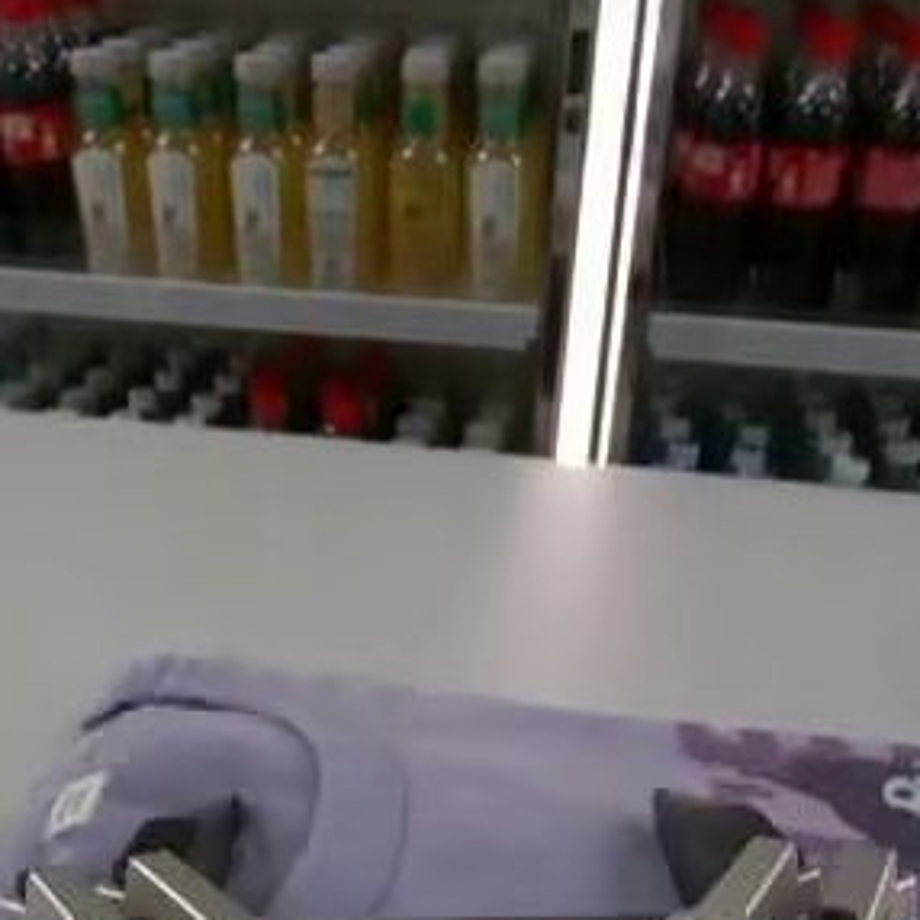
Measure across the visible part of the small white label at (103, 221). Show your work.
Real size: about 10.9 cm
Opposite edges: (95, 148), (109, 273)
Apparent size = sqrt((109 - 95)^2 + (273 - 148)^2) = 126 px
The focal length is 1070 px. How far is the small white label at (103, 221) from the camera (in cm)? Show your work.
Distance from the camera = focal length * real size / apparent size = 1070 * 10.9 / 126 = 92.6 cm
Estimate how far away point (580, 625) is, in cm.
34.7
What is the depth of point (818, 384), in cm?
116.2
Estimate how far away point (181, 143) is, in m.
0.947
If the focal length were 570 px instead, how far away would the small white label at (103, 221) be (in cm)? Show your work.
Distance from the camera = focal length * real size / apparent size = 570 * 10.9 / 126 = 49.3 cm
